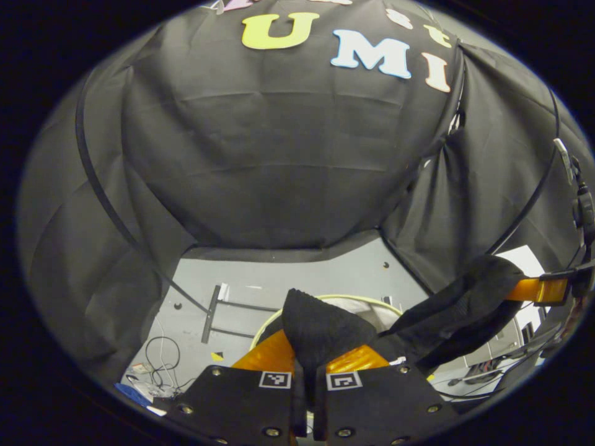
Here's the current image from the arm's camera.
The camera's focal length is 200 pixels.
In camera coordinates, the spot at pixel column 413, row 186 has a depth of 39.7 in.
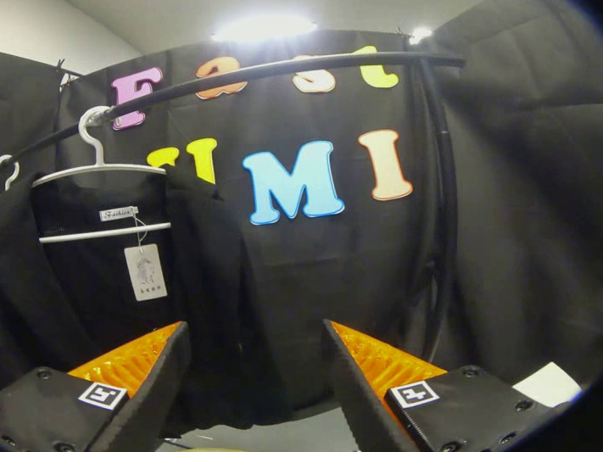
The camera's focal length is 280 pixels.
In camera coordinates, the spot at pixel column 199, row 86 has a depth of 9.6 in.
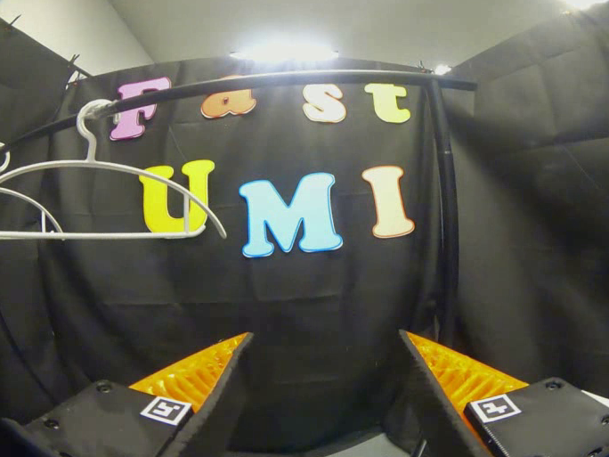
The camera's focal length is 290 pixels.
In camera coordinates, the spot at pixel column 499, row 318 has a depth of 25.7 in.
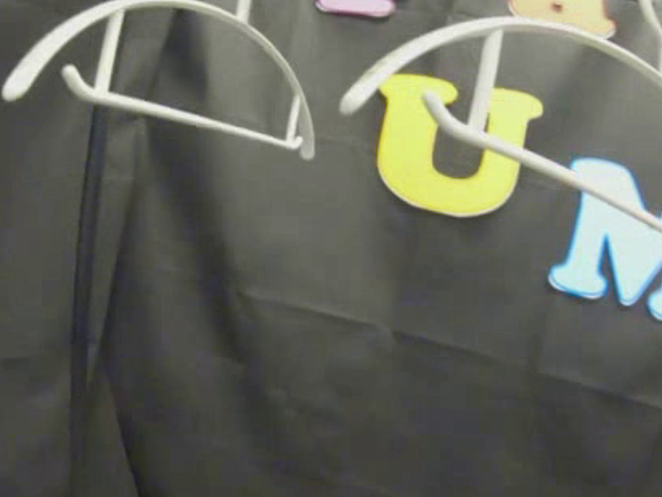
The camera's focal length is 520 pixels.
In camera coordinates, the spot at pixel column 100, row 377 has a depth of 40.5 in.
